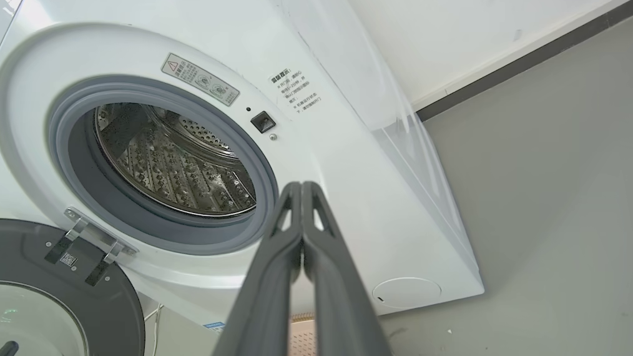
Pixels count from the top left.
Where along the depth axis is point [606, 9], counting from the camera (mm)?
=> 722 millimeters
Is it point [24, 326] or point [257, 14] that's closer to the camera?
=> Point [257, 14]
Where along the depth axis is point [76, 260], counting from the camera (mm)?
=> 489 millimeters
From this vantage point, how far off is point [303, 74] (mm)?
=> 292 millimeters
